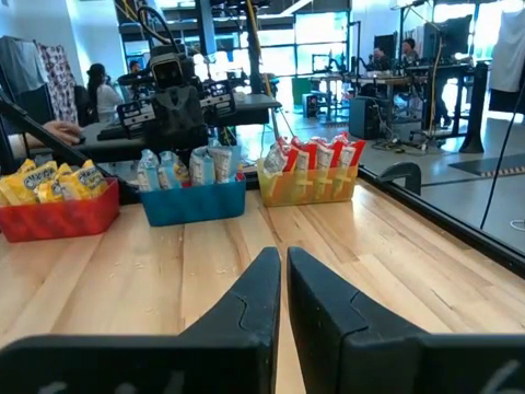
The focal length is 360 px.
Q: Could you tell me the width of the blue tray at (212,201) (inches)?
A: 2.4 in.
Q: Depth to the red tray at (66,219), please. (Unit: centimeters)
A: 58.5 cm.
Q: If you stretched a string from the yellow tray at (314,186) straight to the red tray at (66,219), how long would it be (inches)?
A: 16.9 in.
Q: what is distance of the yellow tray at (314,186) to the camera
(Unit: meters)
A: 0.648 m.
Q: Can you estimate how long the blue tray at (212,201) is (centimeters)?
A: 16.8 cm.
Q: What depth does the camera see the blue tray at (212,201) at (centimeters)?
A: 61.0 cm.
